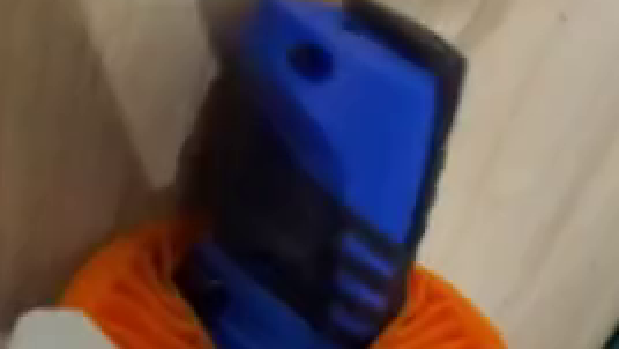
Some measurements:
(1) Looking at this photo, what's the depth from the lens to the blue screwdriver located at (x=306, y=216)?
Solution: Around 16.4 cm.
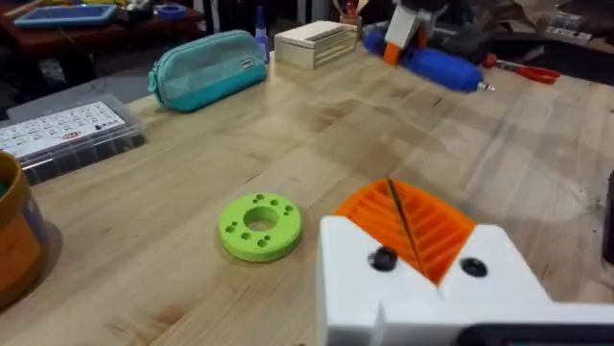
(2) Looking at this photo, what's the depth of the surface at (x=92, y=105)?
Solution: Around 54.3 cm.
